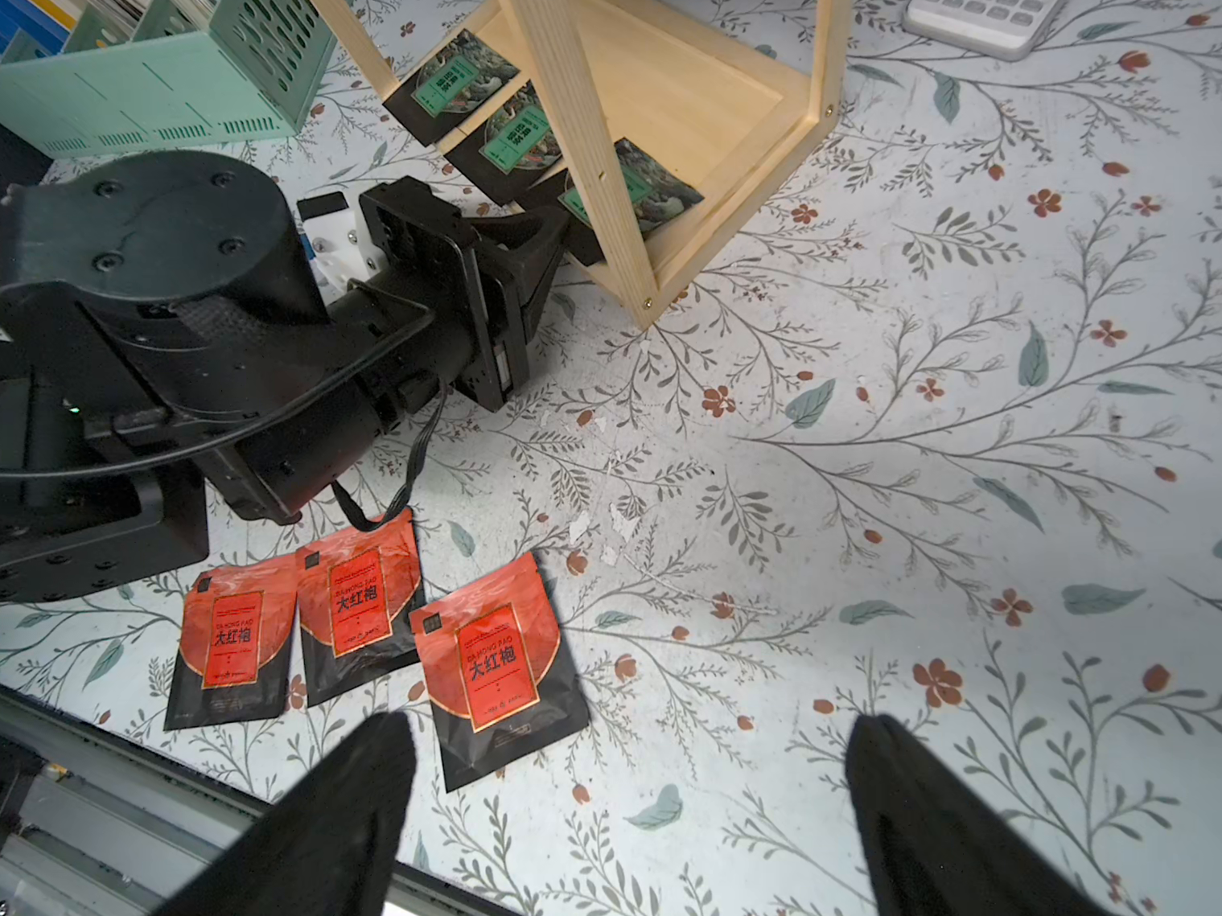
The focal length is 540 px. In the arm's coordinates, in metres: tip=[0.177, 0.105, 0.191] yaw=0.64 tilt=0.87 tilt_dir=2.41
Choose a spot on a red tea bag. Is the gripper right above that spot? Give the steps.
Red tea bag: at (360, 572)
Where the gripper would land: (726, 695)
Gap right in the image: about -0.213 m
Gap up in the image: about 0.060 m
Image right, in the arm's axes = (cos(yaw), sin(yaw)) = (cos(0.64), sin(0.64)) = (0.802, 0.597)
Image up, in the arm's axes = (-sin(yaw), cos(yaw)) = (-0.597, 0.802)
Move = gap right * image right + gap up * image up = -0.213 * (0.802, 0.597) + 0.060 * (-0.597, 0.802) = (-0.207, -0.079) m
Target = tip + move = (0.177, 0.105) + (-0.207, -0.079) = (-0.030, 0.026) m
Distance to move = sqrt((-0.207)^2 + (-0.079)^2) = 0.222 m
Lined up (within 0.02 m)? 0.222 >= 0.02, so no
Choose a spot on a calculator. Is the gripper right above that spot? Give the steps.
Calculator: at (982, 6)
Where the gripper would land: (726, 695)
Gap right in the image: about 0.184 m
Gap up in the image: about 0.375 m
Image right, in the arm's axes = (cos(yaw), sin(yaw)) = (cos(0.64), sin(0.64)) = (0.802, 0.597)
Image up, in the arm's axes = (-sin(yaw), cos(yaw)) = (-0.597, 0.802)
Move = gap right * image right + gap up * image up = 0.184 * (0.802, 0.597) + 0.375 * (-0.597, 0.802) = (-0.076, 0.411) m
Target = tip + move = (0.177, 0.105) + (-0.076, 0.411) = (0.101, 0.516) m
Distance to move = sqrt((-0.076)^2 + 0.411^2) = 0.418 m
Lined up (within 0.02 m)? 0.418 >= 0.02, so no
